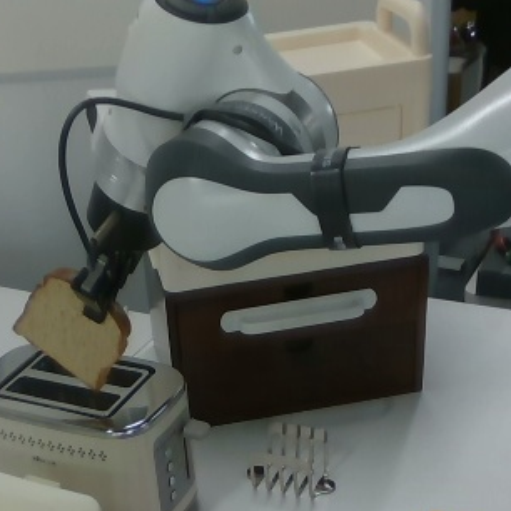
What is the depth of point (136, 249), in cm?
89.6
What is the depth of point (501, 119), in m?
0.626
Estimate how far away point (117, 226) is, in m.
0.876
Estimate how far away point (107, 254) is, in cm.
90.3
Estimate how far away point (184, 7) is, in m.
0.725
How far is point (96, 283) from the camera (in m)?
0.916
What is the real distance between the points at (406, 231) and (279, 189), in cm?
8.7
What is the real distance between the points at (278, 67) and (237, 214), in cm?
13.7
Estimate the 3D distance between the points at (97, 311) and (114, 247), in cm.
10.9
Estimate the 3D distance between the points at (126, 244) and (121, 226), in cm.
2.1
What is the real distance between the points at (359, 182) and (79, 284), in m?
0.332
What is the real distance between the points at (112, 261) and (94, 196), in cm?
6.0
